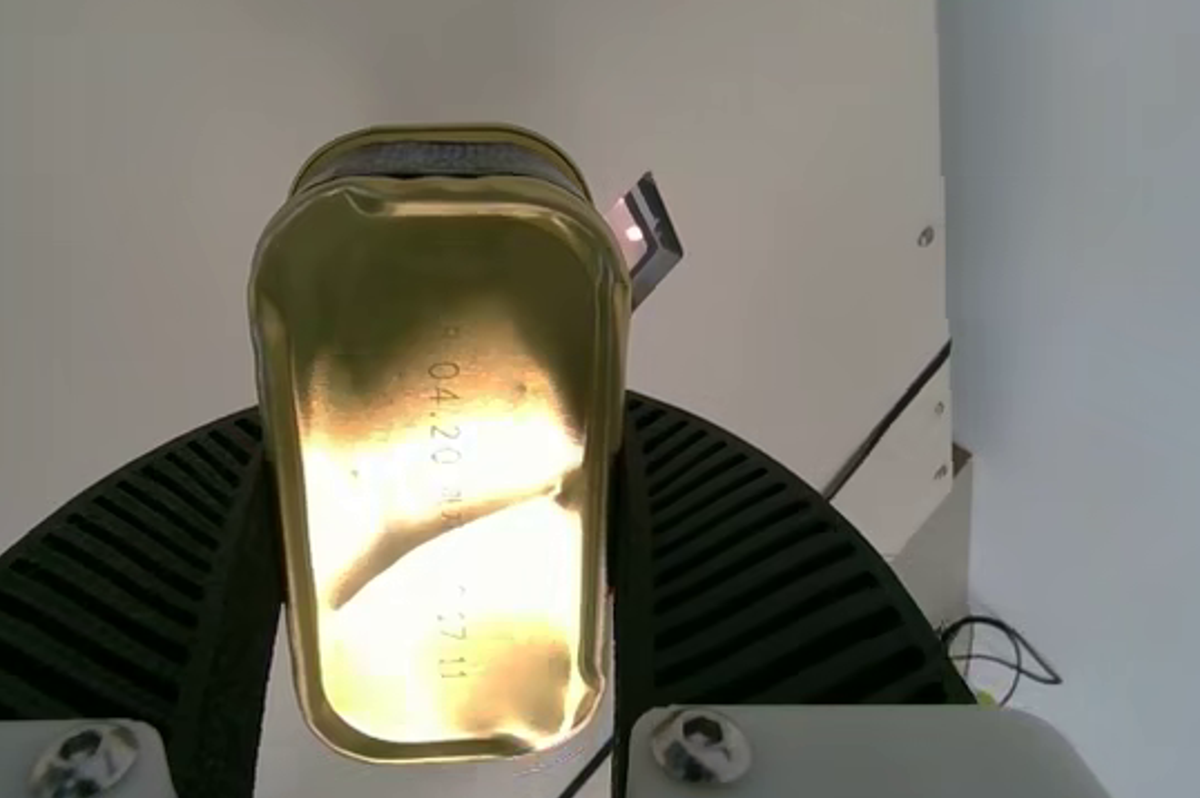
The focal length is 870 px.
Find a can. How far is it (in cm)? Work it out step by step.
Location: (442, 469)
Opposite edges: (268, 449), (618, 439)
Size in the image = sqrt((618 - 268)**2 + (449 - 439)**2) = 350 px
True size ~ 4.6 cm
Distance from the camera = focal length * true size / size in the image = 870 * 4.6 / 350 = 11.4 cm
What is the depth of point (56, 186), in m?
0.23
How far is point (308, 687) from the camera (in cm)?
12.5
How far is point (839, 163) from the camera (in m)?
0.48
